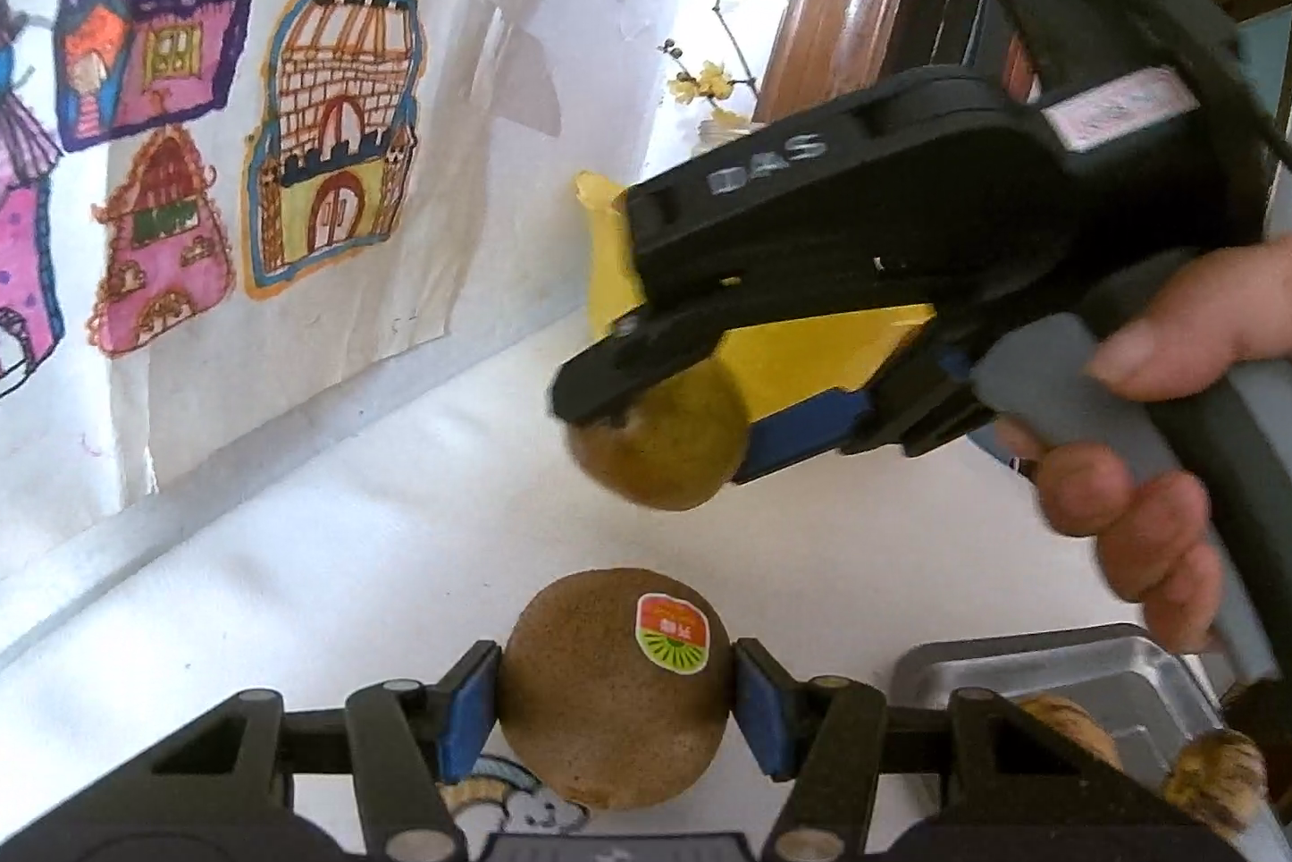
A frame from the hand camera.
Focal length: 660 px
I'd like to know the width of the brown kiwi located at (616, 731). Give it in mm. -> Something like 48 mm.
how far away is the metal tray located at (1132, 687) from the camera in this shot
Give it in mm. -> Around 238 mm.
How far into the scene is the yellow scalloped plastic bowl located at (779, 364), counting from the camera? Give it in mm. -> Roughly 301 mm.
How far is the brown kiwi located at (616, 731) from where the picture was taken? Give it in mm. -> It's 120 mm away.
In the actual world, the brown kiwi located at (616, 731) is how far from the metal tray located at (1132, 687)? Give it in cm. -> They're about 28.1 cm apart.
